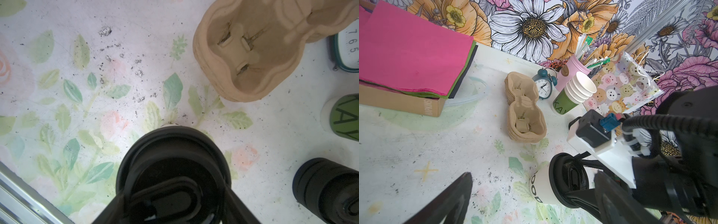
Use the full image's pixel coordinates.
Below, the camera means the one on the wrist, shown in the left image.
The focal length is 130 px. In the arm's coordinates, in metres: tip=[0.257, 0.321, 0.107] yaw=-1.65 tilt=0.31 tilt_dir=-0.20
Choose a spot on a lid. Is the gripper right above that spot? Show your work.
Lid: pixel (173, 161)
Where the gripper would land: (174, 190)
Offset right in the image ~ -0.001 m
Offset up in the image ~ 0.027 m
Image right, in the arm's axes = (cos(yaw), sin(yaw)) = (cos(-1.65), sin(-1.65)) = (-0.079, -0.997)
Image up, in the arm's axes = (-sin(yaw), cos(yaw)) = (0.997, -0.079)
Move = offset right * image right + offset up * image up = -0.001 * (-0.079, -0.997) + 0.027 * (0.997, -0.079) = (0.027, -0.001) m
Target = tip + move = (0.257, 0.321) + (0.027, -0.001) = (0.284, 0.320) m
Distance to move = sqrt(0.027**2 + (-0.001)**2) = 0.027 m
Lined up (within 0.02 m)? 0.027 >= 0.02, so no
